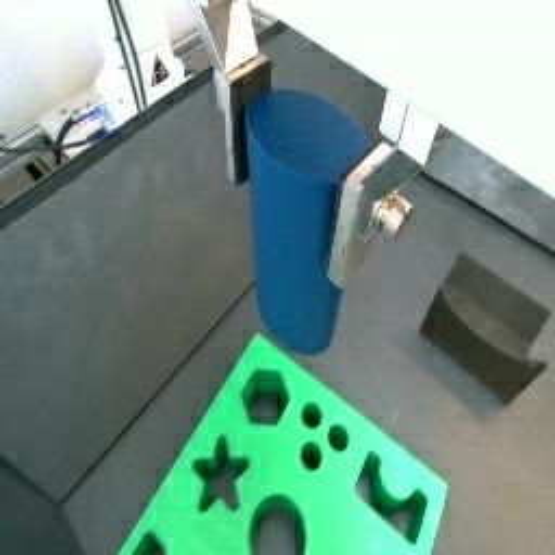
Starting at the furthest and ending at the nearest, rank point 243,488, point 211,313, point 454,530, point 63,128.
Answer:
point 63,128, point 211,313, point 454,530, point 243,488

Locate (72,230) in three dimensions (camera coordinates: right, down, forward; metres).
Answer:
(-0.218, -0.041, 0.371)

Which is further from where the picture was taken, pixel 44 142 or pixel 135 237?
pixel 44 142

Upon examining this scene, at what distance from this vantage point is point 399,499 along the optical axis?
319 mm

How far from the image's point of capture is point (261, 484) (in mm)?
327

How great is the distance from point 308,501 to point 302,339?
191mm

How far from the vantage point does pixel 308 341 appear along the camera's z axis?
7.29 inches

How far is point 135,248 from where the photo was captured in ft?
1.334

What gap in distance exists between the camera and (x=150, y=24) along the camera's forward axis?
0.531 metres

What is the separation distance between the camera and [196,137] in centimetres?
44.7

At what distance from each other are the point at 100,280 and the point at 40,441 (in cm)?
14.0

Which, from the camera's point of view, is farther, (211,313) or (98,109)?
(98,109)

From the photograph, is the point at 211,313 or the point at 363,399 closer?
the point at 363,399

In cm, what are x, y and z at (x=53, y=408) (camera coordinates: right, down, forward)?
(-23.4, 10.4, 36.2)

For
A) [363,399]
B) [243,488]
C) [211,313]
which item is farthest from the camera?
[211,313]

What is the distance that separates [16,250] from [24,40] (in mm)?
603

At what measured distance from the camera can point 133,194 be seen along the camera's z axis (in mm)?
405

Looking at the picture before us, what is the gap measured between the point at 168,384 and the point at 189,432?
57 millimetres

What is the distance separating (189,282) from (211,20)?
0.341m

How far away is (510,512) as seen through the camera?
35.5 cm

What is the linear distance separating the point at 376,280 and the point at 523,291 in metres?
0.211

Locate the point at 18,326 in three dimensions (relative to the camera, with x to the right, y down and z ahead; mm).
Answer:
(-259, 36, 345)

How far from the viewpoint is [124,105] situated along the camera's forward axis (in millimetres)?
572
